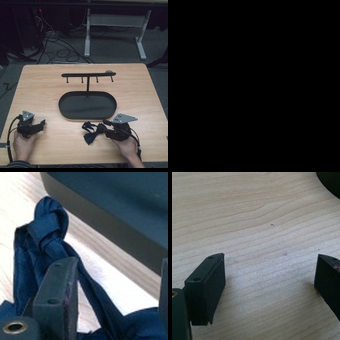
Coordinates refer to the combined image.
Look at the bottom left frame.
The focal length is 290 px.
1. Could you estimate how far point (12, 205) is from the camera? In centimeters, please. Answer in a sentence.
Point (12, 205) is at a depth of 25.5 centimeters.
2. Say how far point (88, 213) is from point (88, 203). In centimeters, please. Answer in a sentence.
The actual distance between point (88, 213) and point (88, 203) is close to 1.2 centimeters.
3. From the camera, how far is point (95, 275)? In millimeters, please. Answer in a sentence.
In camera coordinates, point (95, 275) has a depth of 191 millimeters.
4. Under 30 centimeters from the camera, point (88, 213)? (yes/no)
yes
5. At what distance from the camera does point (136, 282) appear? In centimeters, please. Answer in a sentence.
The distance from the camera to point (136, 282) is 18.3 centimeters.
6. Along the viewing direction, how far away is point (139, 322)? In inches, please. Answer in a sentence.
The estimated depth of point (139, 322) from the camera is 5.8 inches.
